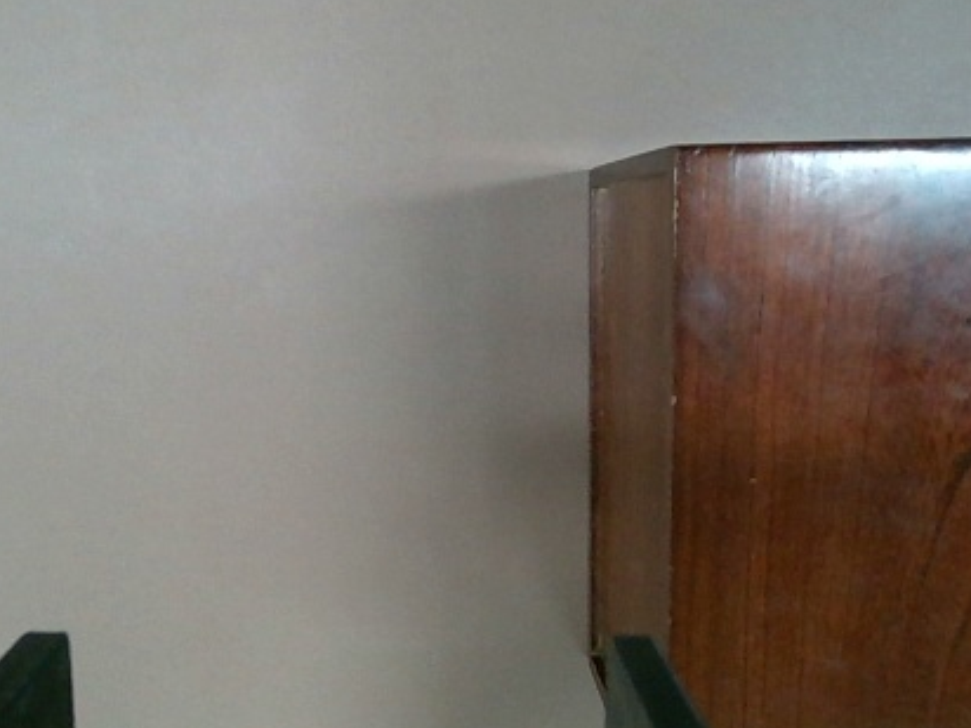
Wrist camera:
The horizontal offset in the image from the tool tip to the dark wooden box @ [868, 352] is 0.221 m to the right.
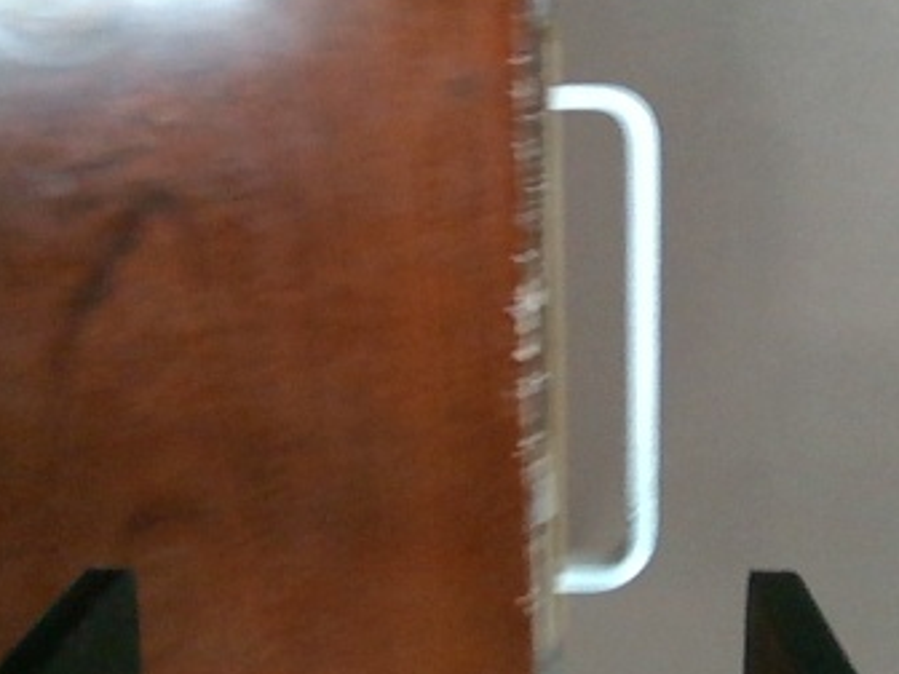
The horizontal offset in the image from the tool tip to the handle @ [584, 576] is 0.049 m to the right.
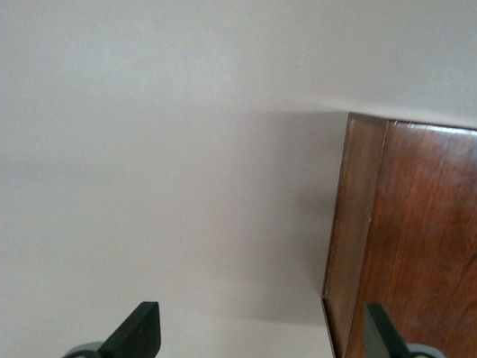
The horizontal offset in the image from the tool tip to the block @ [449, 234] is 0.202 m to the right.
